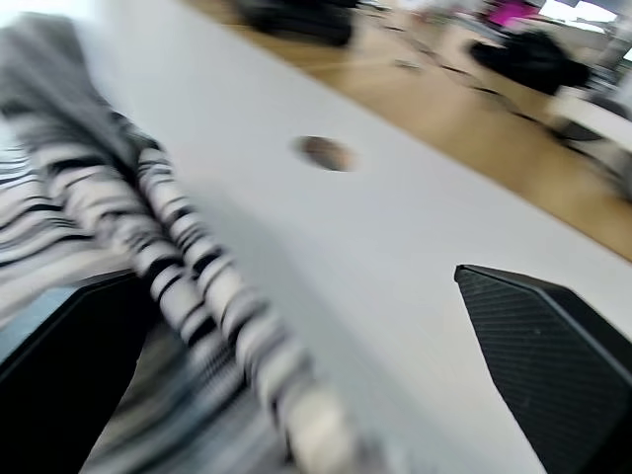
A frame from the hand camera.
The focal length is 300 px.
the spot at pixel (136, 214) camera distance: 9.6 cm
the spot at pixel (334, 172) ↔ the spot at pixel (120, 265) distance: 18.2 cm
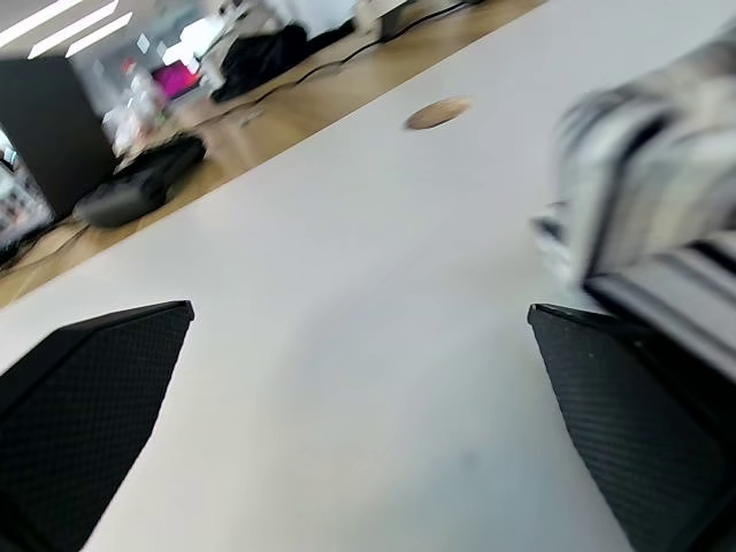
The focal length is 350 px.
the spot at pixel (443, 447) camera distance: 9.8 cm
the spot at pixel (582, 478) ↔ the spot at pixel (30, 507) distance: 10.3 cm
